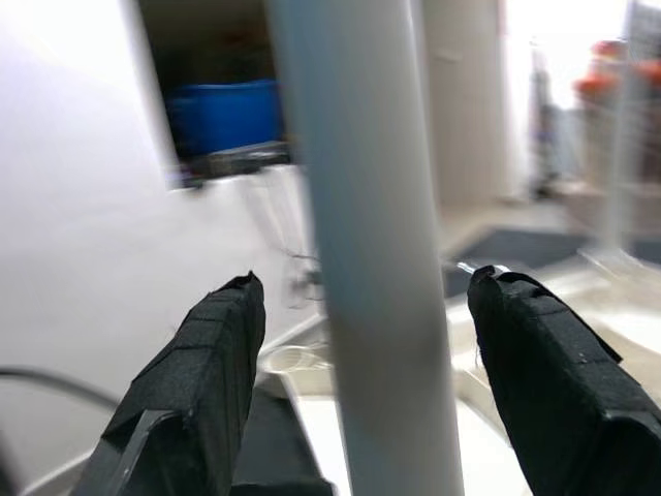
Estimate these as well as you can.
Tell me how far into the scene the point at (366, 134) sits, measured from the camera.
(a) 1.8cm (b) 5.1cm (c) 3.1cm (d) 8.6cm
(d)
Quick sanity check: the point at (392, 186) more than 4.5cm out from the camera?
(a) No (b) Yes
(b)
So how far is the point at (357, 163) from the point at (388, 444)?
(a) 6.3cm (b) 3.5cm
(a)
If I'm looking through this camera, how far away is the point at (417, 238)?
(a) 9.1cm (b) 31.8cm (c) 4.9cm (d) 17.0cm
(a)
